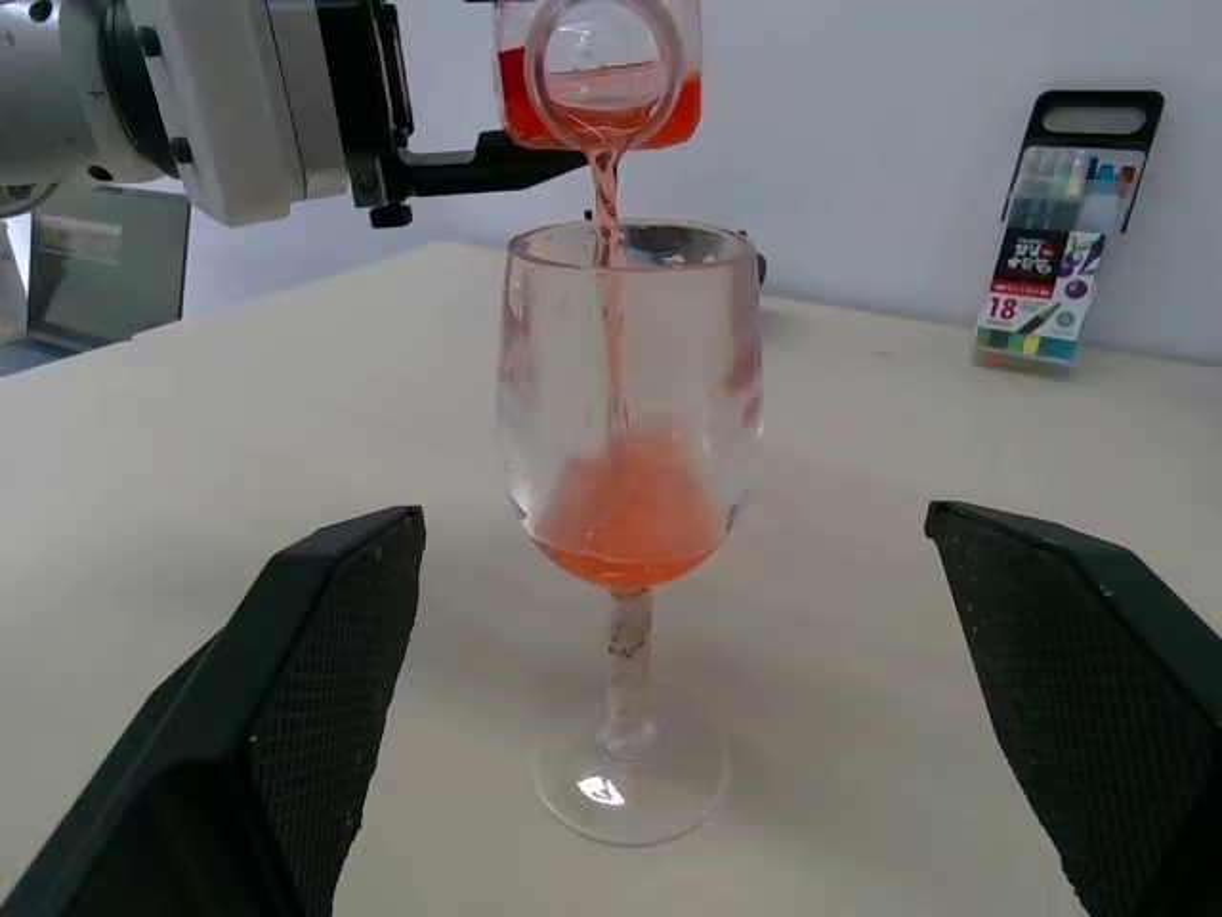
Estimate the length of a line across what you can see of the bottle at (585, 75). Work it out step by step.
Actual size ≈ 4.9 cm
Edge pixels: (499, 75), (701, 75)
Size in pixels = 701 - 499 = 202 px
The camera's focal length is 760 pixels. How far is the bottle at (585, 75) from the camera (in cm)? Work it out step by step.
Distance from the camera = focal length · actual size / size in pixels = 760 · 4.9 / 202 = 18.4 cm
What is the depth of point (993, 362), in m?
0.551
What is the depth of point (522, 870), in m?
0.217
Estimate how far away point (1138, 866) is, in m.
0.064
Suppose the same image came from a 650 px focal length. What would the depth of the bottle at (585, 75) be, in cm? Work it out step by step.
Distance from the camera = focal length · actual size / size in pixels = 650 · 4.9 / 202 = 15.8 cm
